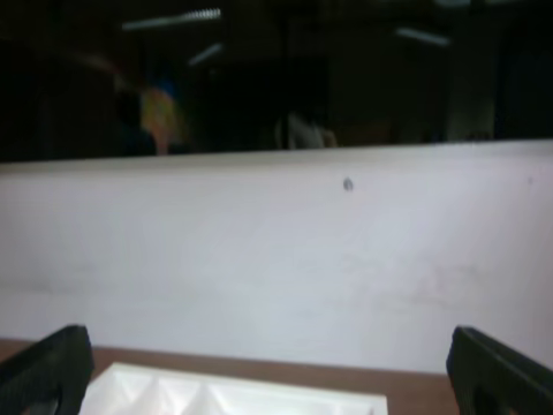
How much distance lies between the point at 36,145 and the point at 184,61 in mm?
368

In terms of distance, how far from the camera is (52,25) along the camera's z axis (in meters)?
0.72

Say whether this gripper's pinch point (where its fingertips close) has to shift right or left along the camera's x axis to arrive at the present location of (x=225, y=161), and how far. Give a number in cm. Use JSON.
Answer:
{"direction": "left", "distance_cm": 9.0}

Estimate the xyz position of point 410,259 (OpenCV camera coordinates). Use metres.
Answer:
(0.224, 0.088, 0.633)

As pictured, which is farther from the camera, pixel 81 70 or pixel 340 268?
pixel 81 70

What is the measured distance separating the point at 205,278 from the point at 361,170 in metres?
0.35

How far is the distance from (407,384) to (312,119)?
1.570ft

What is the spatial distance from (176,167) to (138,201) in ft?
0.34

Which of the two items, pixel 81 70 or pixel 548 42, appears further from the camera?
pixel 81 70

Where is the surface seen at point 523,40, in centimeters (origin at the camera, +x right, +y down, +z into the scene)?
(39.0, -26.3, 59.5)

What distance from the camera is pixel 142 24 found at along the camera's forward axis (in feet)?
2.29

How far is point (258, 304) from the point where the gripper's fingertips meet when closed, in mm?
624

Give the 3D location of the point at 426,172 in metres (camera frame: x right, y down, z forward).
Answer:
(0.241, -0.056, 0.606)

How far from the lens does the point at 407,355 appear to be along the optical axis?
2.174 ft

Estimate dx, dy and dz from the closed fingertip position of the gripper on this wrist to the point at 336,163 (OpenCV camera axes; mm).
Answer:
(104, -109, 536)

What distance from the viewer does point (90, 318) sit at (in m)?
0.78

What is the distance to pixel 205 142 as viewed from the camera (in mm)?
706

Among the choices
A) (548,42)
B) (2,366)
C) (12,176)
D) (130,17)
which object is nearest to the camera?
(2,366)

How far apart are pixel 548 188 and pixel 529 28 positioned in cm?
25.4

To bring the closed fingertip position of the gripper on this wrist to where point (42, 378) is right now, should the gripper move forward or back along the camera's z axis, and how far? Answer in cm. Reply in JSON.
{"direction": "back", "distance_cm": 2.2}

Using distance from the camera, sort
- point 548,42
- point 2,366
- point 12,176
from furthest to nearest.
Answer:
1. point 12,176
2. point 548,42
3. point 2,366

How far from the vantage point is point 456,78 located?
61.6 centimetres

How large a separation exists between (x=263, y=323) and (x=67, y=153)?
1.723ft

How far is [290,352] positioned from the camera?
2.315 feet

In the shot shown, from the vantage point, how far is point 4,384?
63 millimetres

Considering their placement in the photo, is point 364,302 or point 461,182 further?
point 364,302

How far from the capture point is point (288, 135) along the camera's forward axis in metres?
0.68
